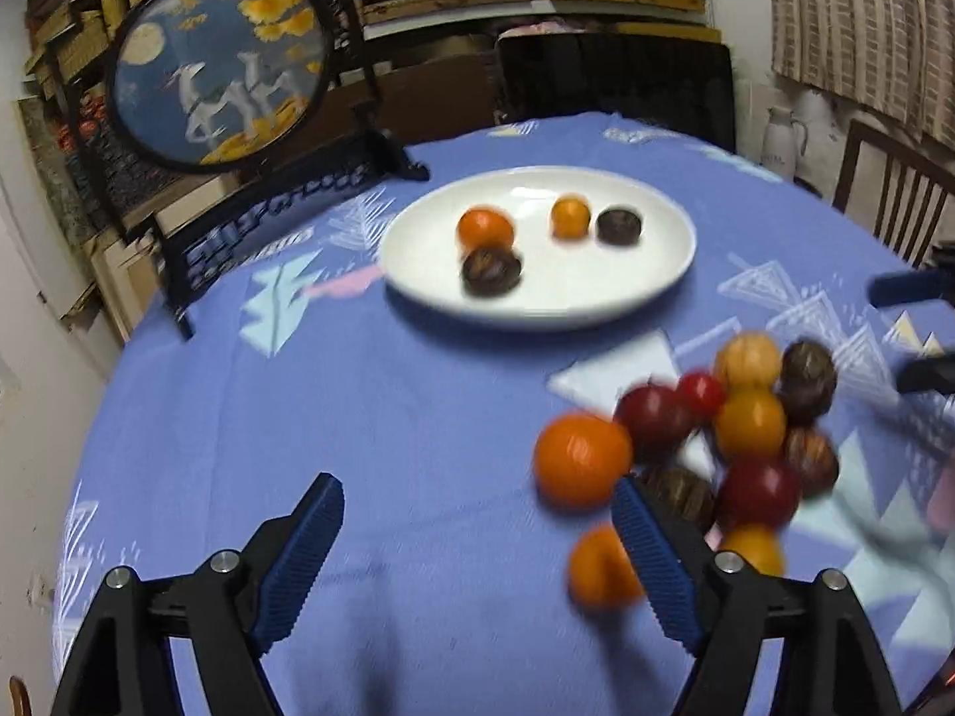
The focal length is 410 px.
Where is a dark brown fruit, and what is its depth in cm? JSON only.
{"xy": [491, 271], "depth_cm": 27.8}
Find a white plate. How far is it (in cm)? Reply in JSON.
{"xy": [583, 283], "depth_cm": 28.7}
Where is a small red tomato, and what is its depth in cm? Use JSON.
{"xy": [656, 414], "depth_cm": 17.0}
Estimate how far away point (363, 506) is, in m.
0.198
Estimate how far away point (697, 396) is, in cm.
18.5
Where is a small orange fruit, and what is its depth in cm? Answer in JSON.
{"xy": [583, 453], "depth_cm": 16.0}
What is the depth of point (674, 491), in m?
0.148
